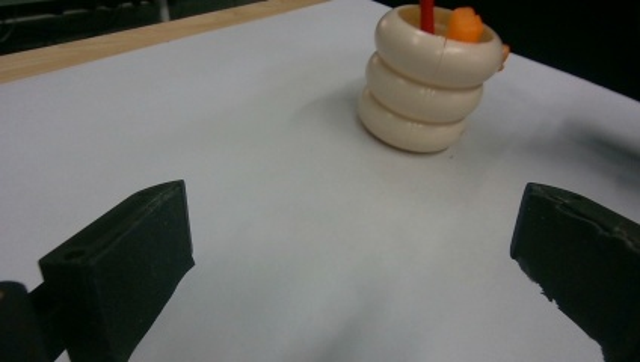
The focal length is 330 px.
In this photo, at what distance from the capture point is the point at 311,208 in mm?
233

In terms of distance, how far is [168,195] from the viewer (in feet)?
0.244

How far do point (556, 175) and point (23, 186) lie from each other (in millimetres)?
425

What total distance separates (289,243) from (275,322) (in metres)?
0.050

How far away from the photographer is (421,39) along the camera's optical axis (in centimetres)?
23.4

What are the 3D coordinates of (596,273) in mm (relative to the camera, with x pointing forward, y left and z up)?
(65, -56, -19)

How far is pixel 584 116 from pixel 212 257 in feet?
1.530

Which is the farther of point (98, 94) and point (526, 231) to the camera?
point (98, 94)

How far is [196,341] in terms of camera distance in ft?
0.528

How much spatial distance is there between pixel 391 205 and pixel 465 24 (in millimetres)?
140

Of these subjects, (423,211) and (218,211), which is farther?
(423,211)

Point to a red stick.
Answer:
(426,14)

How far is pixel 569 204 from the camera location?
7.3 centimetres

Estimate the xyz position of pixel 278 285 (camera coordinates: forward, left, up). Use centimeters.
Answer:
(18.8, 2.4, -6.0)

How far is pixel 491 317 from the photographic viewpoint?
0.635ft

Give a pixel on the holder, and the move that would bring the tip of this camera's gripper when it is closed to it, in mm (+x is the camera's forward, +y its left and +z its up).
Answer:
(426, 91), offset (140, -73, 77)

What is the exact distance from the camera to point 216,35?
413 mm

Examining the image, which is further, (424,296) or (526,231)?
(424,296)

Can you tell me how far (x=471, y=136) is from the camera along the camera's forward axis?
33.4 centimetres
